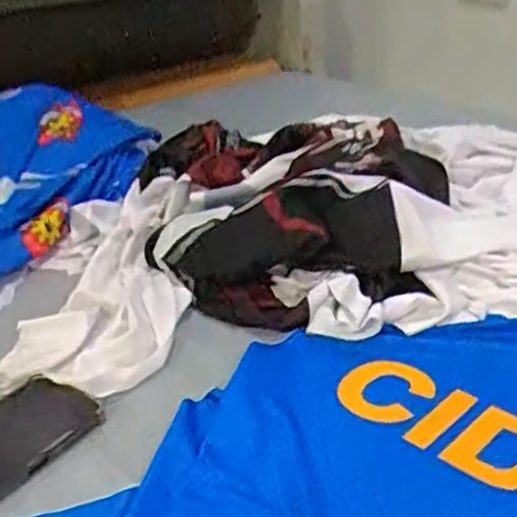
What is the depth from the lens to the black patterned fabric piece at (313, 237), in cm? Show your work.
Opposite edges: (140, 185), (449, 185)
Real span across the line of sight ≈ 34.2 cm
Span in the image = 449 - 140 = 309 px
Focal length ≈ 710 px
Distance = focal length * real span / span in the image = 710 * 34.2 / 309 = 78.6 cm
